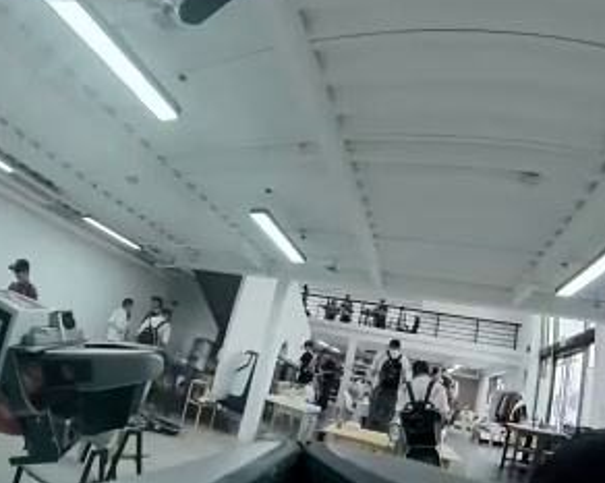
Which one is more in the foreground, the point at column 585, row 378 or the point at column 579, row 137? point at column 579, row 137
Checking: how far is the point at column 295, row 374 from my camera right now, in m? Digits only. 5.80
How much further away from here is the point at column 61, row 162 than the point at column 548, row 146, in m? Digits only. 1.73
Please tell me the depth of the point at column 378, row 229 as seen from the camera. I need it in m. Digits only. 3.26
